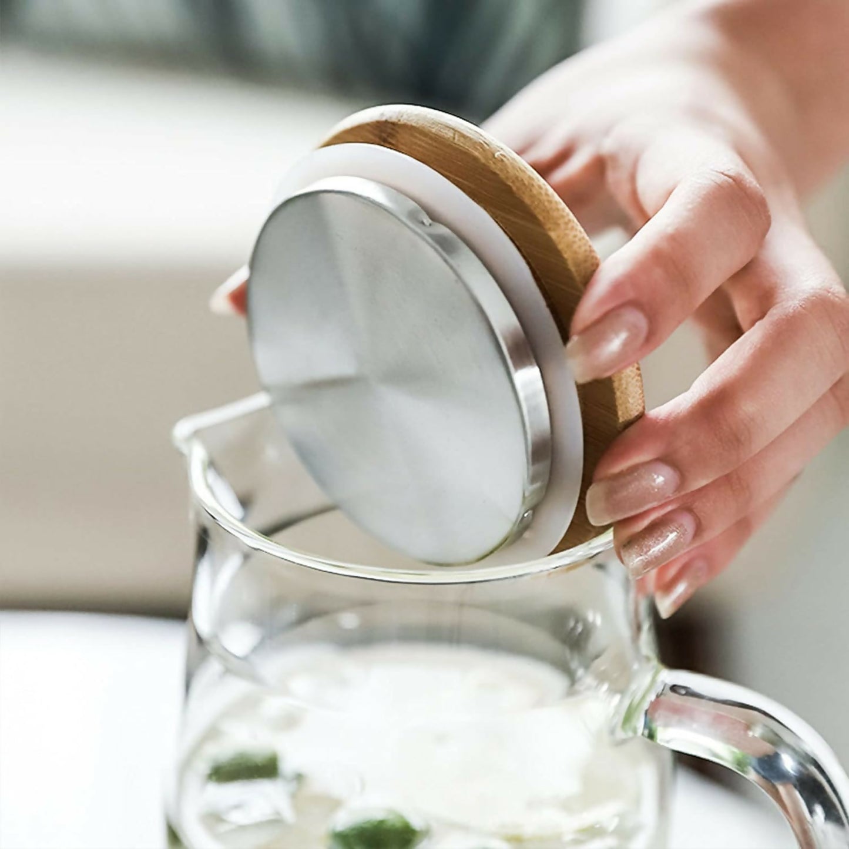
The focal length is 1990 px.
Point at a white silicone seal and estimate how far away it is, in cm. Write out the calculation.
Position in the image: (514, 293)
Endpoints: (382, 147), (579, 493)
Size in pixels = √((579 - 382)² + (493 - 147)²) = 398 px
Actual size ≈ 6.3 cm
Distance = focal length × actual size / size in pixels = 1990 × 6.3 / 398 = 31.5 cm
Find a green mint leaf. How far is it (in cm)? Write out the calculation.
Position in the image: (244, 767)
Endpoints: (207, 774), (278, 762)
Size in pixels = √((278 - 207)² + (774 - 762)²) = 72 px
Actual size ≈ 1.2 cm
Distance = focal length × actual size / size in pixels = 1990 × 1.2 / 72 = 33.2 cm
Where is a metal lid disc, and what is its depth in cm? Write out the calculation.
Position in the image: (397, 371)
Endpoints: (302, 191), (496, 547)
Size in pixels = √((496 - 302)² + (547 - 191)²) = 405 px
Actual size ≈ 6.8 cm
Distance = focal length × actual size / size in pixels = 1990 × 6.8 / 405 = 33.4 cm
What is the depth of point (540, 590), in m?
0.306
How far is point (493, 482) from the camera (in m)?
0.328
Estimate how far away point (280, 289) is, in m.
0.355
